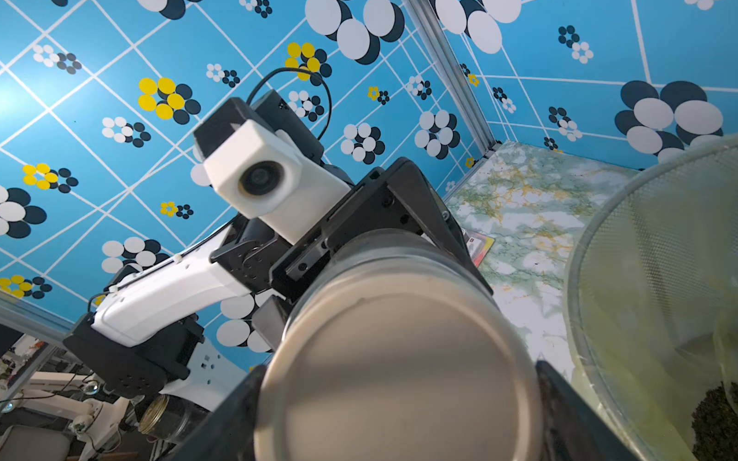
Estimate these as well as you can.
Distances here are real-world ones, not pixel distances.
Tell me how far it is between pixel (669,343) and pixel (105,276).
99.1 centimeters.
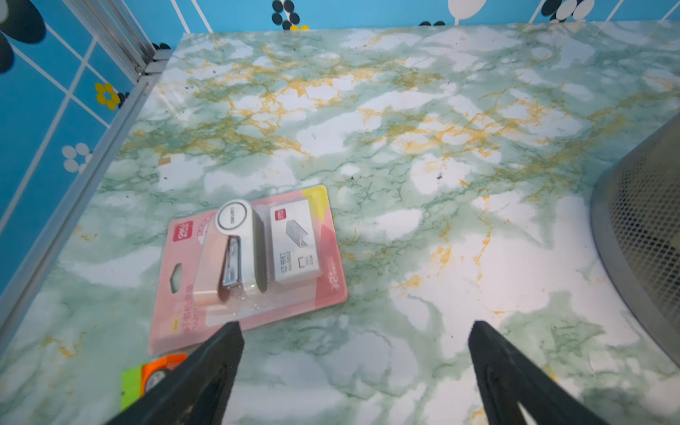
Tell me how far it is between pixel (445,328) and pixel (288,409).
11.3 centimeters.
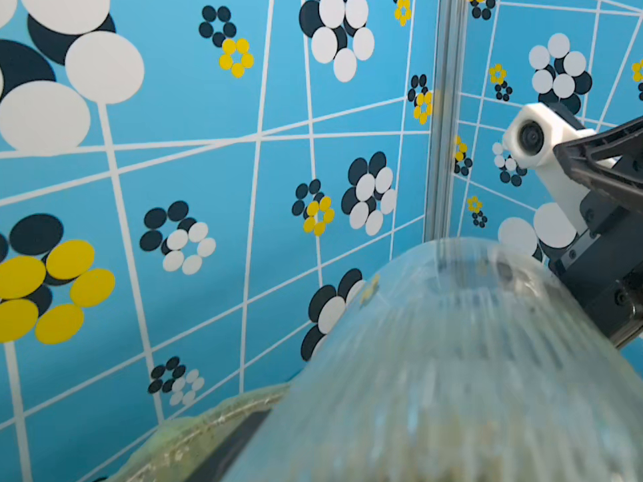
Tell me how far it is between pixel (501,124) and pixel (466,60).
12.0 centimeters.
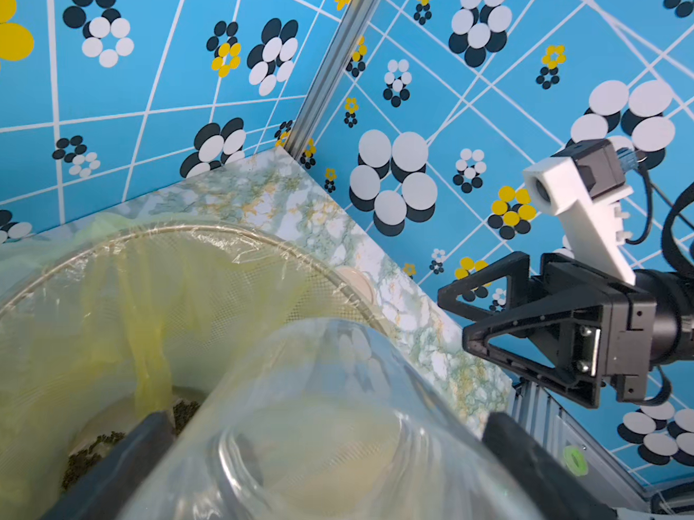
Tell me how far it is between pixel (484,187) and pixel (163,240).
61.2 centimeters.
